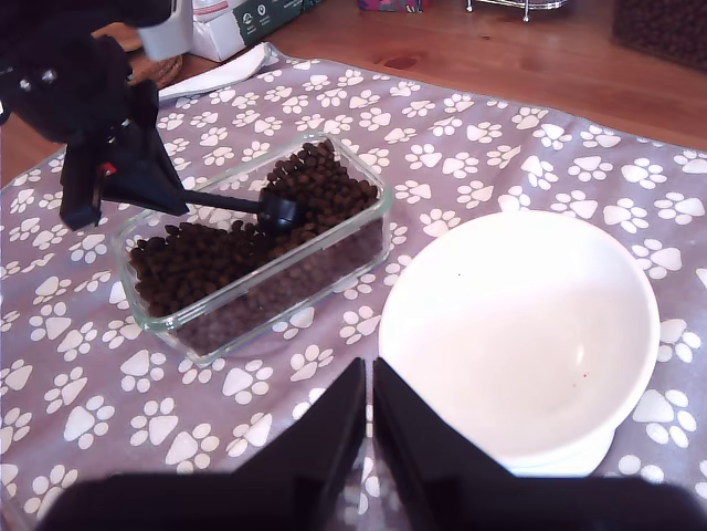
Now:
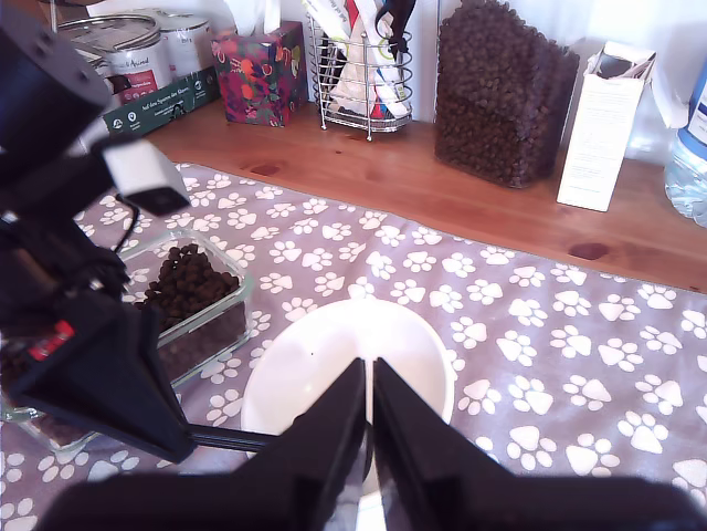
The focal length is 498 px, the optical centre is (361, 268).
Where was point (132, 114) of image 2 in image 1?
[261, 7]
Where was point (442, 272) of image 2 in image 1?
[621, 182]
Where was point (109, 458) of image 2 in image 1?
[244, 366]
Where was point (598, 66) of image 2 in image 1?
out of view
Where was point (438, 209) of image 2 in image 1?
[615, 103]
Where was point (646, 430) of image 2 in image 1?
out of view
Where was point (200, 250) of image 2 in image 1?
[332, 153]
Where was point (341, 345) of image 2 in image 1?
[497, 267]
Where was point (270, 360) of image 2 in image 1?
[408, 278]
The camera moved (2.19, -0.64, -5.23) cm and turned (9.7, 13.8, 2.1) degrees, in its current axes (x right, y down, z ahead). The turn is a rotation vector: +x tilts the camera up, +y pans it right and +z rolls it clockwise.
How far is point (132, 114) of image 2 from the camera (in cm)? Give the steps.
Same point in image 1: (261, 7)
Lens distortion: small
Without the rotation = (261, 7) rotated by (-9.7, -13.8, -2.1) degrees = (131, 97)
Shift in y = 97 − 114 = -17 px
Pixels from centre = 97 − 268 = -171 px
Depth = (focal length × move down − pixels from centre × move ahead) ÷ shift = (498 × (-0.64) − (-171) × (-5.23)) ÷ (-17) = (-318.72 − 894.33) ÷ (-17) = -1213.05 ÷ (-17) = 71.4 cm
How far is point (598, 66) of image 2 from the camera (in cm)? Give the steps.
Same point in image 1: out of view, so can't triangulate
Depth ≈ 52.4 cm
